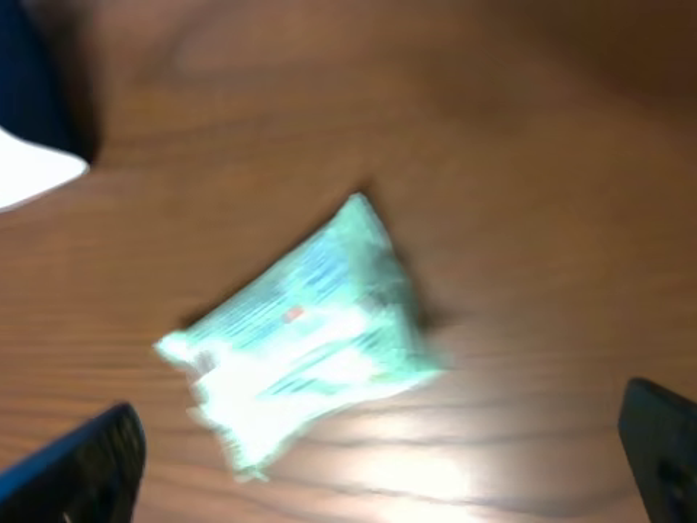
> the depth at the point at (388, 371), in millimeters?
around 220 millimetres
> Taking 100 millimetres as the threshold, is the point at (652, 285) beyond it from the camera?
yes
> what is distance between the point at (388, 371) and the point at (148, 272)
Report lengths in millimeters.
around 139 millimetres
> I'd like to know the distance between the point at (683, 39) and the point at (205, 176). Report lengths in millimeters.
around 213 millimetres
